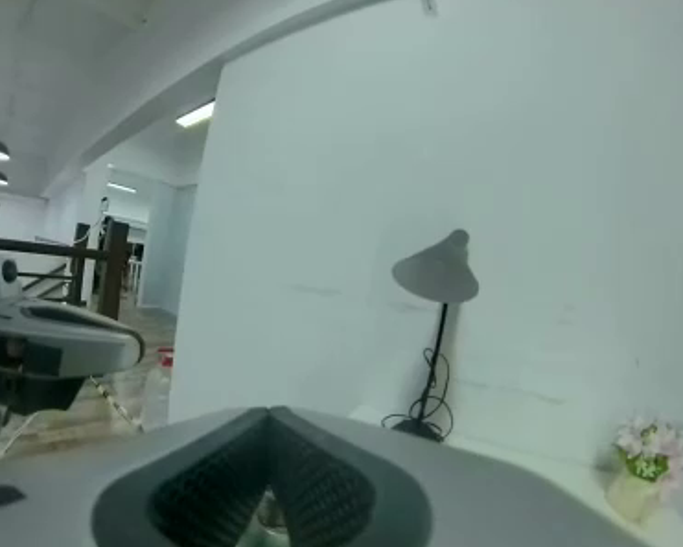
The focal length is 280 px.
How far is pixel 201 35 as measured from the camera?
1.225 metres

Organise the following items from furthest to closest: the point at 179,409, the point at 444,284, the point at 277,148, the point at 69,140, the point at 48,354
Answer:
the point at 69,140 → the point at 179,409 → the point at 277,148 → the point at 444,284 → the point at 48,354

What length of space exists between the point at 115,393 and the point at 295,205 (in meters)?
1.908

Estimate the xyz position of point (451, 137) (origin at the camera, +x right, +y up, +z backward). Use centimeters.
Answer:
(30.8, 35.7, -71.0)

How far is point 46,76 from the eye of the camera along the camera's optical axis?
2048 mm

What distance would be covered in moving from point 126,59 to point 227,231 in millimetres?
2837

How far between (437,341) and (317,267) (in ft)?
1.317

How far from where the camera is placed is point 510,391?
60.8 cm

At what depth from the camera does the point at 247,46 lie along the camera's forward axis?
1.065 m

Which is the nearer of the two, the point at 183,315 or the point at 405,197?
the point at 405,197

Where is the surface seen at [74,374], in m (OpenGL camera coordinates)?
(-0.169, -0.070, -0.122)

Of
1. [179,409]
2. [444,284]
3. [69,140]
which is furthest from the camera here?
[69,140]

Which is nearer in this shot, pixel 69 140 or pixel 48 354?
pixel 48 354

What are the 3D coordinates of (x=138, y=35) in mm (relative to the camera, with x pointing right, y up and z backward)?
(-1945, 2558, -1846)

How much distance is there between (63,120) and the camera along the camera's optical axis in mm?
2869

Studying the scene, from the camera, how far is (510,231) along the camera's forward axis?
642 mm

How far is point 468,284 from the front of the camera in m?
0.457

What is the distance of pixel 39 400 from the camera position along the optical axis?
117 millimetres

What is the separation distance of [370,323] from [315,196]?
0.428 m

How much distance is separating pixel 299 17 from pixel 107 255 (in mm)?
2064

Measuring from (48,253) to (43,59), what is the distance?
10.932 feet

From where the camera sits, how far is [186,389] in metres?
1.081

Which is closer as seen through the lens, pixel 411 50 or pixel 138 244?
pixel 411 50
